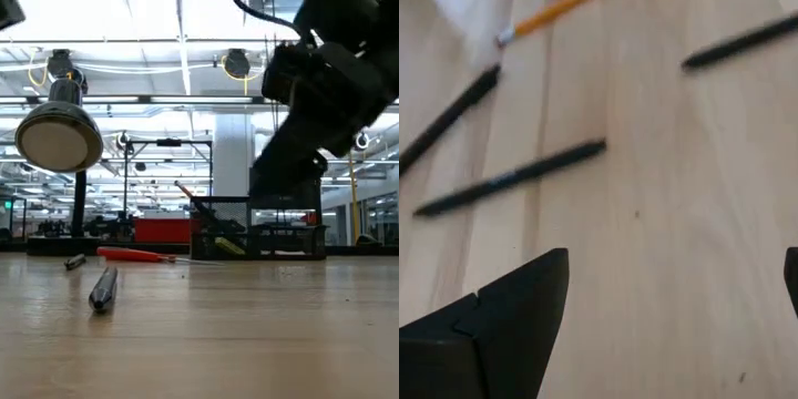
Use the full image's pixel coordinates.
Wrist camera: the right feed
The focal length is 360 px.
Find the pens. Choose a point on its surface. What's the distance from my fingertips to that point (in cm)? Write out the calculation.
Where the fingertips would meet: pixel (675, 263), depth ≈ 10.9 cm
Pens: pixel (512, 176), depth ≈ 24.0 cm
Forward = object depth − fingertip depth = 24.0 − 10.9 = 13.1 cm
Right of the fingertips ≈ -9.7 cm
Down from the fingertips ≈ -3.5 cm
Total distance = √(forward² + right² + down²) = √(13.1² + (-9.7)² + (-3.5)²) = 16.7 cm
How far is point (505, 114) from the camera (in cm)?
28.0
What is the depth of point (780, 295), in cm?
17.4
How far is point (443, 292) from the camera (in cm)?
21.8
